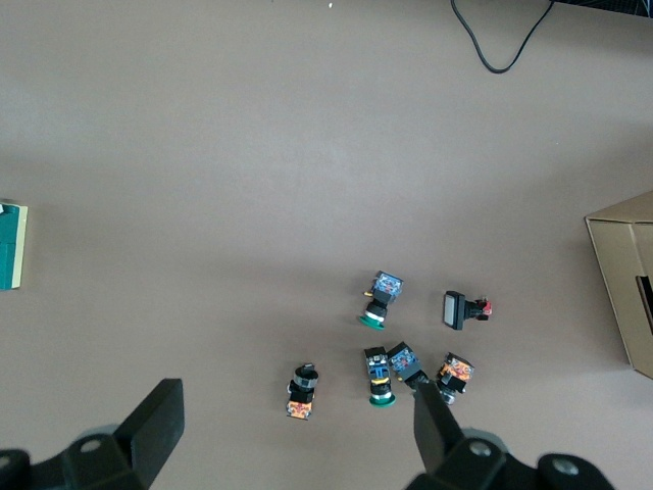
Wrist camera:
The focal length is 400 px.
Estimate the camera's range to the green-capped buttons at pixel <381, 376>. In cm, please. 55.2
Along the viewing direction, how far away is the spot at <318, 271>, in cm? 57.1
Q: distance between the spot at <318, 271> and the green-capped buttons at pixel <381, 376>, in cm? 17.1
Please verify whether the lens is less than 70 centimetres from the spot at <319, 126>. Yep.
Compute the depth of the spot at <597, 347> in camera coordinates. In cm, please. 58.4
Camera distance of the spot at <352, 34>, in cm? 54.1
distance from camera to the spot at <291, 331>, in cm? 57.9
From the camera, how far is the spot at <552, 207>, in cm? 56.4
